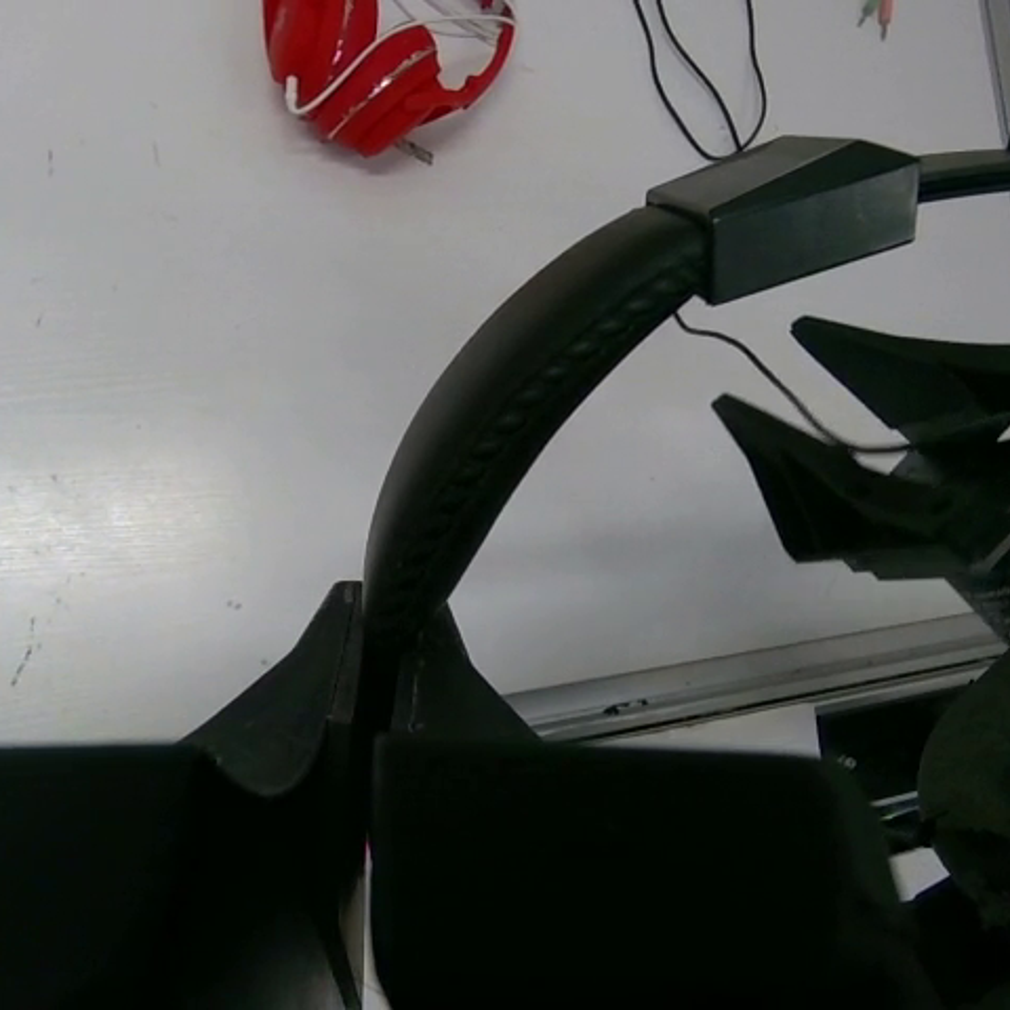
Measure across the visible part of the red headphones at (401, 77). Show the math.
Actual size: about 15.0 cm
Edges: (274, 77), (495, 77)
Size in pixels = 495 - 274 = 221 px
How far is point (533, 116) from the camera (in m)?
0.607
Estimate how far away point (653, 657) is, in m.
0.597
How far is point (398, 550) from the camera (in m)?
0.109
